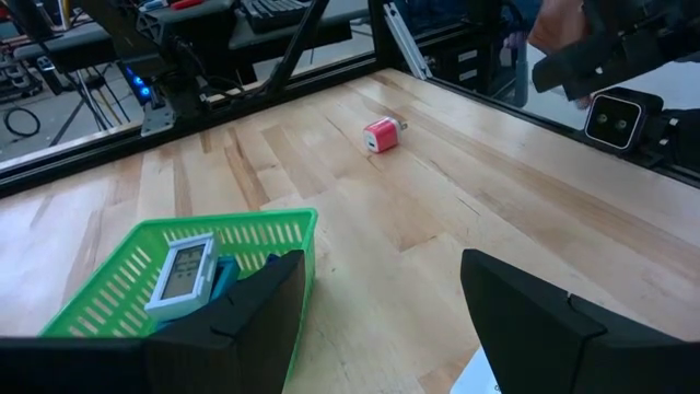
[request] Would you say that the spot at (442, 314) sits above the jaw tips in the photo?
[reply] no
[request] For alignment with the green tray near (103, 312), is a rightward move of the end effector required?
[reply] no
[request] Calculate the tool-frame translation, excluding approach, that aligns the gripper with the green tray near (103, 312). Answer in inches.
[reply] 7.0 in to the left, 3.8 in down
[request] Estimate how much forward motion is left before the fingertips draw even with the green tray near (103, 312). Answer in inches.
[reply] 3.9 in
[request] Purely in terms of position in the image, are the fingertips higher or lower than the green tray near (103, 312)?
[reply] higher
